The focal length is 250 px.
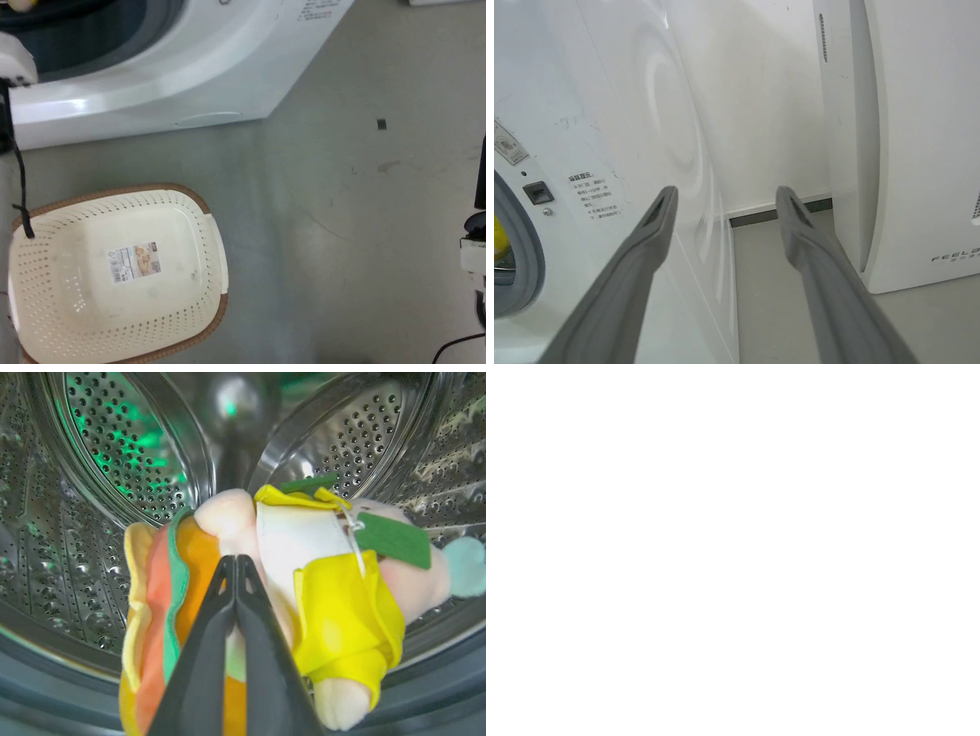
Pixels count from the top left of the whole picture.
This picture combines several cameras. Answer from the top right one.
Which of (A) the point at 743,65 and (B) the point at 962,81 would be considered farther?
(A) the point at 743,65

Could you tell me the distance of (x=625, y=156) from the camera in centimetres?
21.9

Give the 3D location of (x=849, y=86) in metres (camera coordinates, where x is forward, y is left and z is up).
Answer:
(0.387, -0.173, 0.147)

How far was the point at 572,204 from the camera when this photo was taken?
0.707 feet

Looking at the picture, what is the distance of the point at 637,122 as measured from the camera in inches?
10.32

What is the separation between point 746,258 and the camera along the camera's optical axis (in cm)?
74.6

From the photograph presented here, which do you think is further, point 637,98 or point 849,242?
point 849,242

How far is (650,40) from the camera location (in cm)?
37.6

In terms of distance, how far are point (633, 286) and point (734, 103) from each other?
66.7cm

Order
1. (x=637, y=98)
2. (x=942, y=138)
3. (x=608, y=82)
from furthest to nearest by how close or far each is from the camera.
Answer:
(x=942, y=138) > (x=637, y=98) > (x=608, y=82)

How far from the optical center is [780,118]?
27.87 inches

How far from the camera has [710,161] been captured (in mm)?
701

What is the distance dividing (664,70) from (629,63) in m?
0.160

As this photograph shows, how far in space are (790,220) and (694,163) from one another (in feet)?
1.380

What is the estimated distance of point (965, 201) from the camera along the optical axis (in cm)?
42.3

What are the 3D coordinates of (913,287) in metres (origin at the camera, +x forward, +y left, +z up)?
(0.554, -0.385, -0.231)

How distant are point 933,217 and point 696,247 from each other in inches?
15.93
